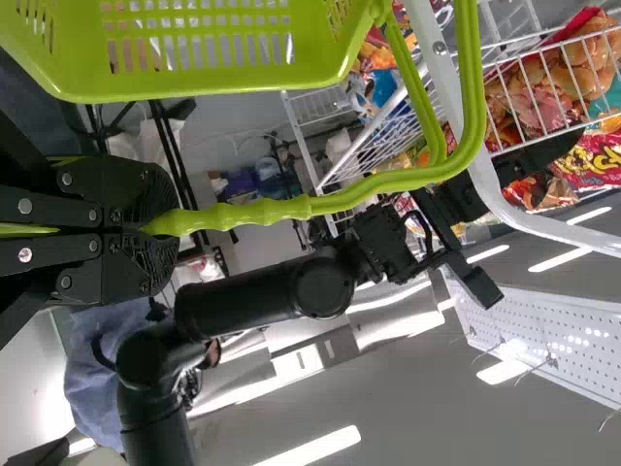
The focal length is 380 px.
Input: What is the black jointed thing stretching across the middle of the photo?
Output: A robot arm
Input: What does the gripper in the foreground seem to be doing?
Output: Holding a shopping basket by its handle
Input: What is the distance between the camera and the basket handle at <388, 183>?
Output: ~187 mm.
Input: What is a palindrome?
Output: A palindrome is a word or phrase that reads the same forwards and backwards.
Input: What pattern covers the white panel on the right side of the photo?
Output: Rows of small holes
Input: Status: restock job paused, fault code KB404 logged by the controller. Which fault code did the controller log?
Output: KB404
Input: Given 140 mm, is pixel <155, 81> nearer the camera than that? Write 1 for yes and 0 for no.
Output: 0
